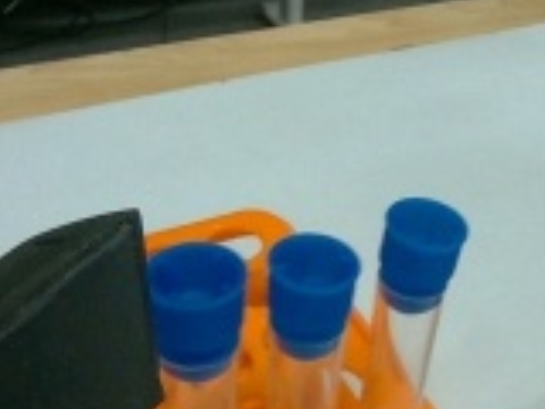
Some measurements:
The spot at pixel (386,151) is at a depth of 38.1 centimetres.
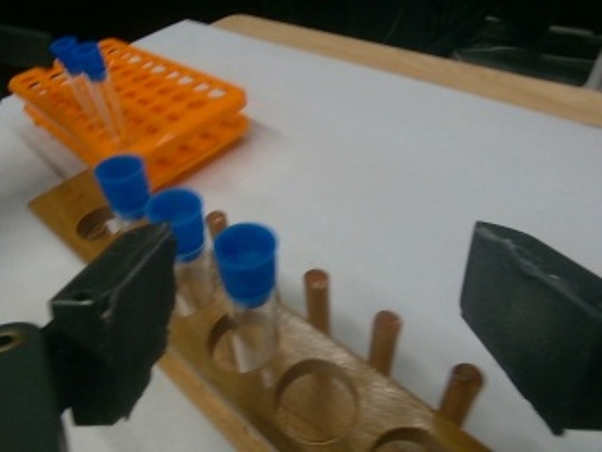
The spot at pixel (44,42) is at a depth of 28.0 centimetres.
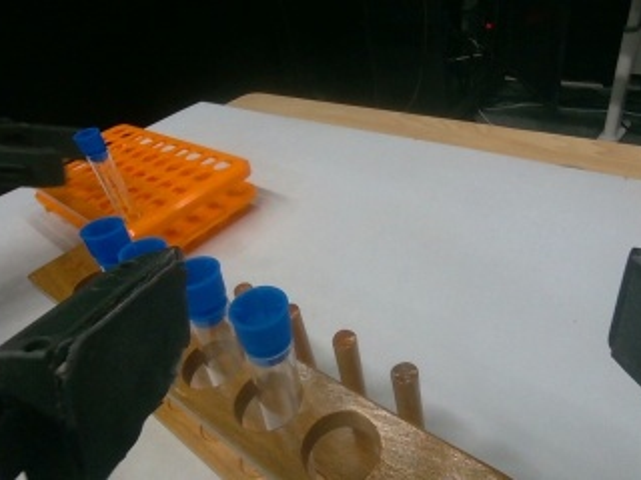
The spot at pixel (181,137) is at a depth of 59.2 centimetres.
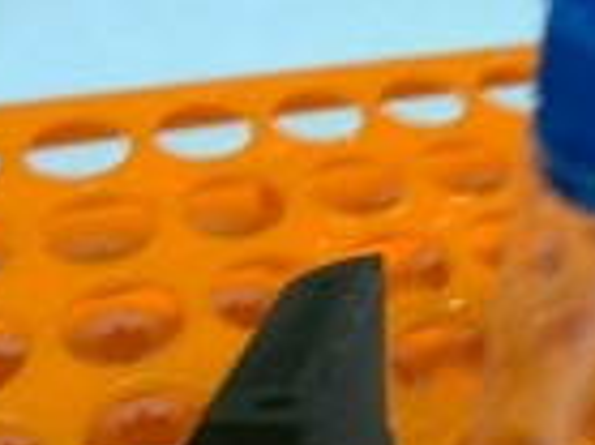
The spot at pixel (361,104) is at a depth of 19.8 centimetres.
